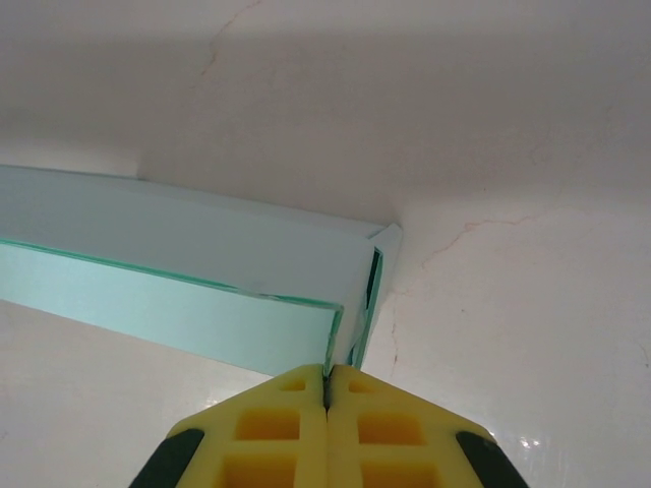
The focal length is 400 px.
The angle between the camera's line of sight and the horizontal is 78°.
